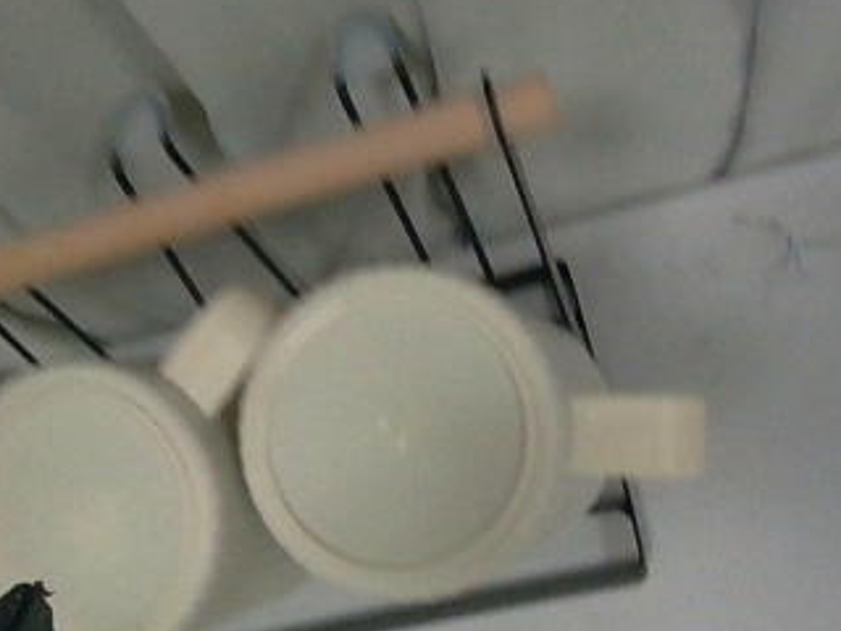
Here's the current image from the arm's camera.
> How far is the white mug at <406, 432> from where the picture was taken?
About 22.5 cm from the camera.
